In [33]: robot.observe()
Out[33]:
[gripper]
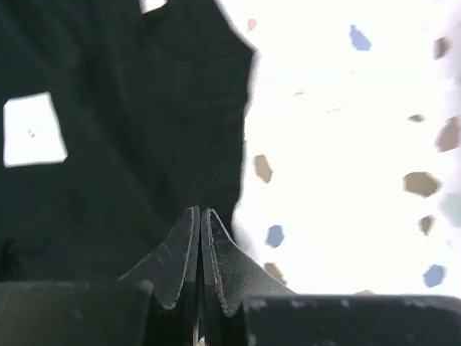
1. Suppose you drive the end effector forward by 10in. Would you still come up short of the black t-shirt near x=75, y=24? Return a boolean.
False
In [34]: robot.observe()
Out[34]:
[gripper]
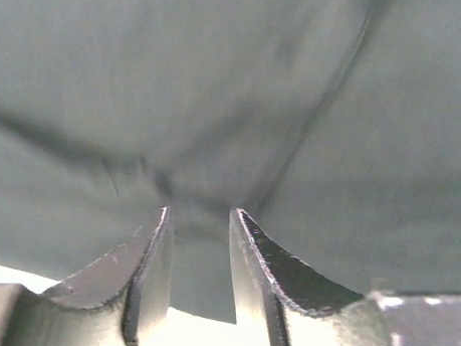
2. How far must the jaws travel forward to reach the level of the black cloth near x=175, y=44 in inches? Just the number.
4.2
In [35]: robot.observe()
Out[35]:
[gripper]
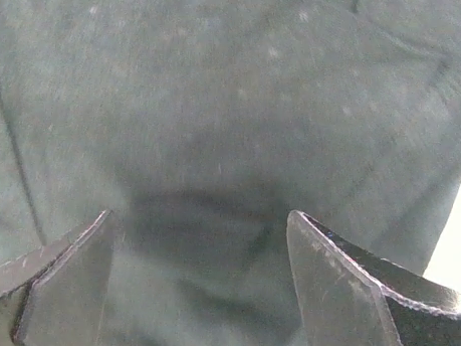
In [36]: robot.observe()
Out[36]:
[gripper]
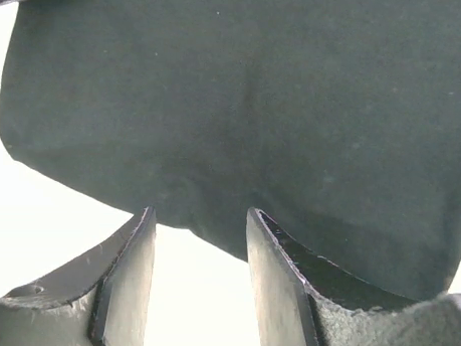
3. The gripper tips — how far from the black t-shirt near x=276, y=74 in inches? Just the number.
3.2
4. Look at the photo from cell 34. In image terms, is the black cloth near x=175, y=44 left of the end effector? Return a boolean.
True
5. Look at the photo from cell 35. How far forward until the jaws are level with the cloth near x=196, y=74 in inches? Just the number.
1.9
